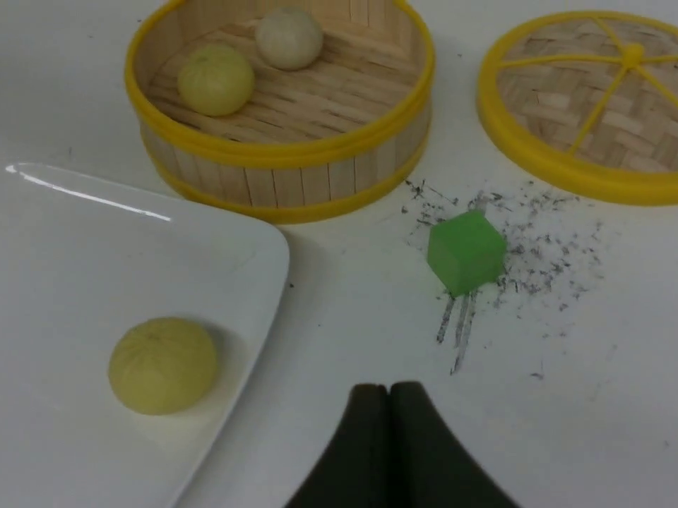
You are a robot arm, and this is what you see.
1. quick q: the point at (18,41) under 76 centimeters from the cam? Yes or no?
yes
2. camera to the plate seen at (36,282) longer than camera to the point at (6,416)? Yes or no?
yes
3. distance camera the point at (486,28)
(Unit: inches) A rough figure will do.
24 inches
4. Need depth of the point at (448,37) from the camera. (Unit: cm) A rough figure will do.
59 centimeters
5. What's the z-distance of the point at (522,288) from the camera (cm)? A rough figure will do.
41 centimeters
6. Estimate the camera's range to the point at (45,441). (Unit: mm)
346 millimeters
